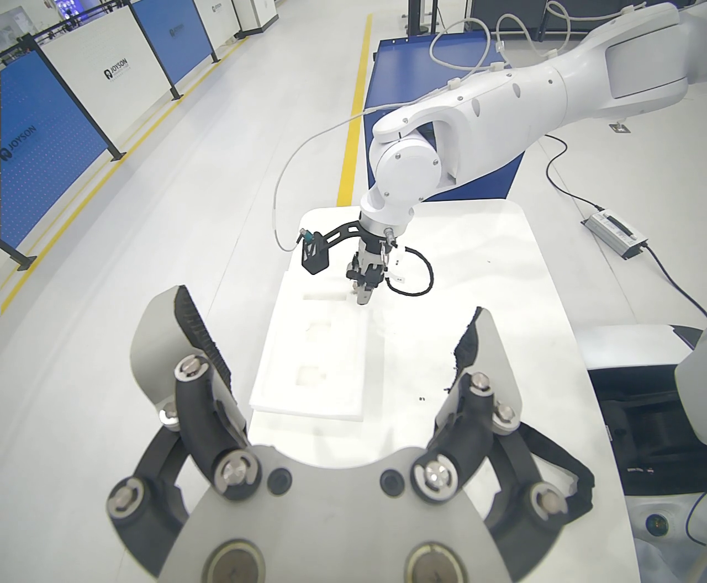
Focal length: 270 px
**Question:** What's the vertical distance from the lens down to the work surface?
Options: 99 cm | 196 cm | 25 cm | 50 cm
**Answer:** 50 cm

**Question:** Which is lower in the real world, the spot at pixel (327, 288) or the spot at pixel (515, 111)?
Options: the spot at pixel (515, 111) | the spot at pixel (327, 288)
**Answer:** the spot at pixel (327, 288)

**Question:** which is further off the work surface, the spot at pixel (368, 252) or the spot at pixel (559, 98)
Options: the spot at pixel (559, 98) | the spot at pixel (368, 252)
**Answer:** the spot at pixel (559, 98)

